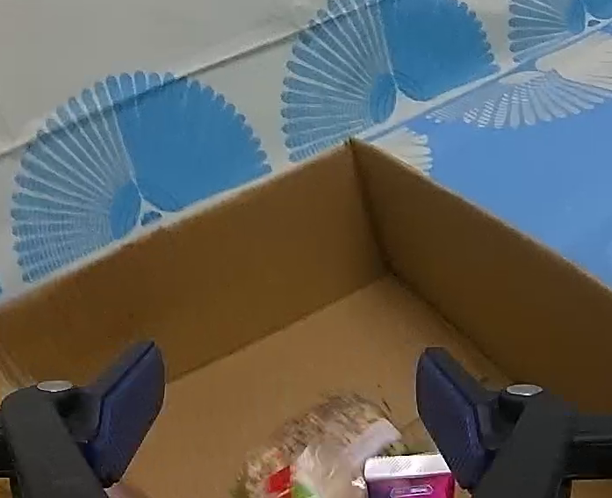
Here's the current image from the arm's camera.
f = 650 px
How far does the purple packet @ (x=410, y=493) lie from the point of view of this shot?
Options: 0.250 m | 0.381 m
0.250 m

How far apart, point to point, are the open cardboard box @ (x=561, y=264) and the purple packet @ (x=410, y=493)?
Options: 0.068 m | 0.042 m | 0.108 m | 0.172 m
0.108 m

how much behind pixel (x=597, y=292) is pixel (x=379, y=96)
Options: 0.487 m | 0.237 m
0.487 m

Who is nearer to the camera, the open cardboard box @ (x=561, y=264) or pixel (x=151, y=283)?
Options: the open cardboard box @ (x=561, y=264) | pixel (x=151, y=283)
the open cardboard box @ (x=561, y=264)

